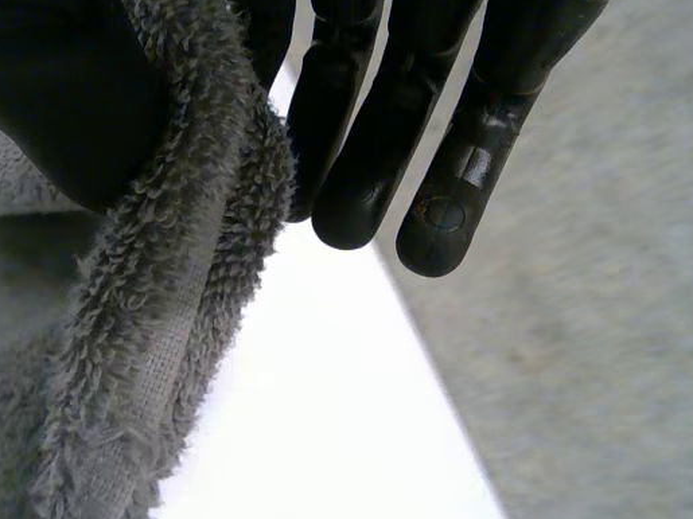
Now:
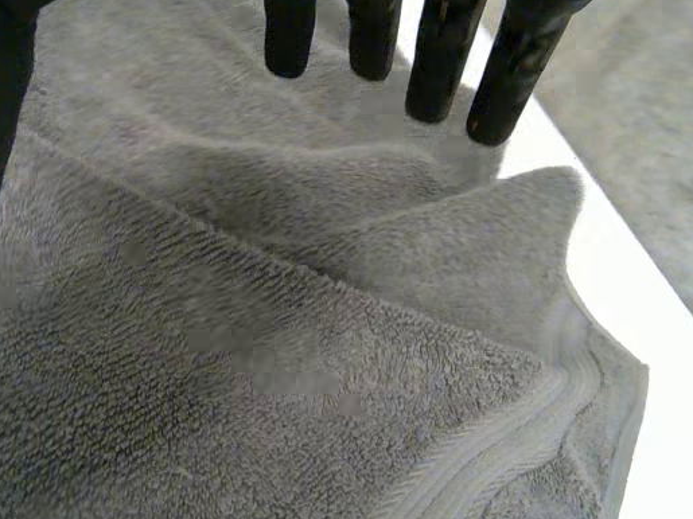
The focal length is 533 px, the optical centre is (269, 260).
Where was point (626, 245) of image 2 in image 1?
[368, 268]
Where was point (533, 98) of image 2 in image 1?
hidden
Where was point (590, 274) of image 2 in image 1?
[314, 294]
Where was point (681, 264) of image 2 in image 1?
[409, 284]
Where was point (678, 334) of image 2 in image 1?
[390, 339]
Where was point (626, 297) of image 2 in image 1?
[347, 311]
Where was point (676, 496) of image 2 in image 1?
[324, 458]
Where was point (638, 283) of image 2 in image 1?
[366, 299]
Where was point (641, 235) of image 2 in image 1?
[385, 260]
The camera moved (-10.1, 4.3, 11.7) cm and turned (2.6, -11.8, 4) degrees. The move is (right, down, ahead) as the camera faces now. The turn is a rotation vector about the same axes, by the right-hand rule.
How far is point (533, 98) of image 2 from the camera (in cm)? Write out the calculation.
Same point in image 1: hidden, so can't triangulate
Depth by eye ≈ 65.3 cm
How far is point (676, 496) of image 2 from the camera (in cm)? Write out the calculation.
Same point in image 1: (324, 458)
Lens distortion: small
Corrected for the turn = (324, 458) rotated by (-2.6, 11.8, -4) degrees = (457, 488)
Disparity in x = 457 - 676 = -219 px
Pixels from centre = 457 - 269 = 188 px
Depth = (focal length · move right - pixels from centre · move ahead) / disparity = (533 · (-10.1) - 188 · 11.7) / (-219) = (-5383.3 - 2199.6) / (-219) = -7582.9 / (-219) = 34.6 cm
